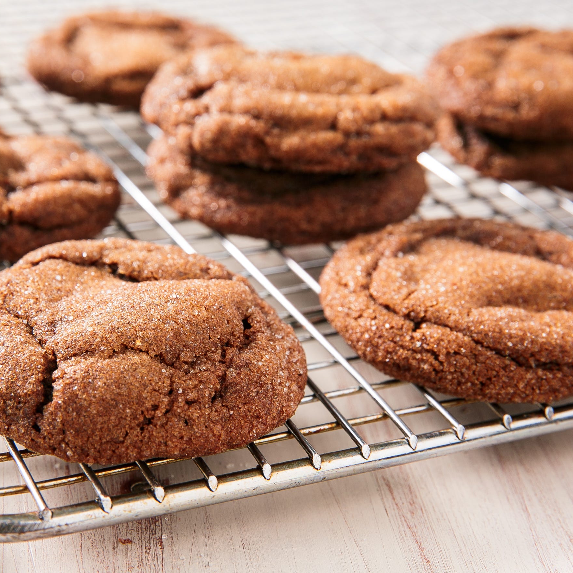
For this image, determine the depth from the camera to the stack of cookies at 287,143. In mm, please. About 271 mm
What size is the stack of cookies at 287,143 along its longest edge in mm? About 76 mm
